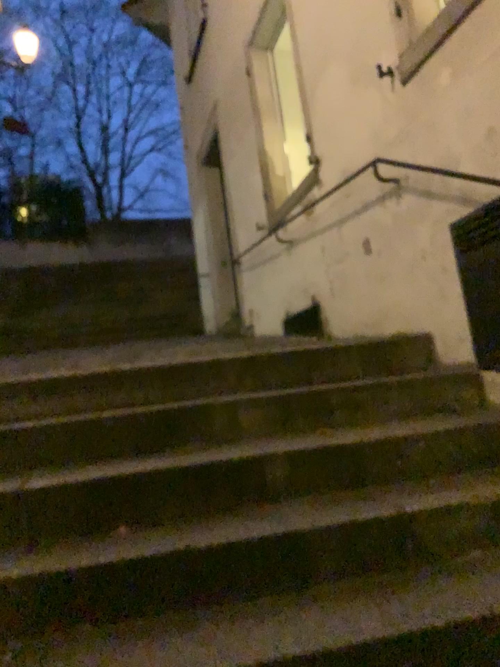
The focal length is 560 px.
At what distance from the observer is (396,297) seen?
9.22 feet

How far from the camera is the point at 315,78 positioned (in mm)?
3477

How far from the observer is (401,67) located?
2.58 meters

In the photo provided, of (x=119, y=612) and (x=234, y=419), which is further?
(x=234, y=419)

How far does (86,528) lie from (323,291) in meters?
2.39

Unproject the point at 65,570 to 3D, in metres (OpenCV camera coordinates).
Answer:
(-0.44, 0.59, 1.36)

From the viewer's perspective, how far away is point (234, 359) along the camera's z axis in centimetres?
250

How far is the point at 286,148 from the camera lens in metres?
4.84

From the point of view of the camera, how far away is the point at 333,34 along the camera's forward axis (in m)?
3.19

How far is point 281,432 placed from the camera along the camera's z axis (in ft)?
6.55

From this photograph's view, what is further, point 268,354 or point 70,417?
point 268,354

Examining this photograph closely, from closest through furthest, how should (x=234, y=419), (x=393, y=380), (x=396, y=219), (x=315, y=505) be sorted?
(x=315, y=505) < (x=234, y=419) < (x=393, y=380) < (x=396, y=219)

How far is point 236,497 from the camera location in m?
1.74

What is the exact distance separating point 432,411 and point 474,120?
1105 millimetres

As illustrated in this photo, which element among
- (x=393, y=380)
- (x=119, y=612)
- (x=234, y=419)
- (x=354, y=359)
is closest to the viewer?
(x=119, y=612)

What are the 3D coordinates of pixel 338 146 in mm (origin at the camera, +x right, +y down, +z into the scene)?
(522, -1049, 3271)

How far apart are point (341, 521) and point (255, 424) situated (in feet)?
1.89

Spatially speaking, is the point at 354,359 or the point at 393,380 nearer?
the point at 393,380

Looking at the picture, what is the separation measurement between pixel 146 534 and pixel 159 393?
71cm

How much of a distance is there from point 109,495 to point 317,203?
8.27 ft

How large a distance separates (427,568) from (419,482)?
0.35 metres

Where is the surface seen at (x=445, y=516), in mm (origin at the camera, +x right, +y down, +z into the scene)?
(537, 518, 1537)

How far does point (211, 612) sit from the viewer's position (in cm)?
136
